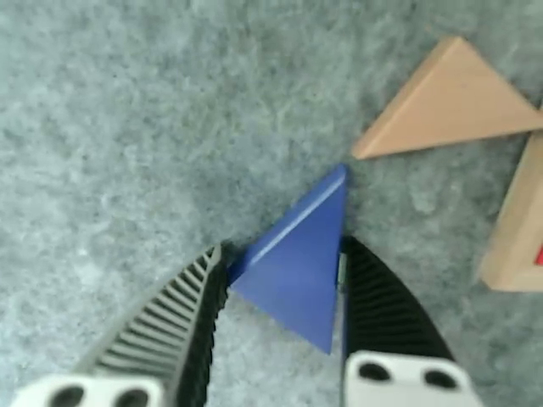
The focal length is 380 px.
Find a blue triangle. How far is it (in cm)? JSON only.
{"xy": [285, 273], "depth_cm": 11.4}
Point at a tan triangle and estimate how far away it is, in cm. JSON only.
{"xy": [455, 101], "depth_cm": 9.1}
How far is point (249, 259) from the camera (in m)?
0.114
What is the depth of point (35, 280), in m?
0.129
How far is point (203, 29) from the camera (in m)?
0.092
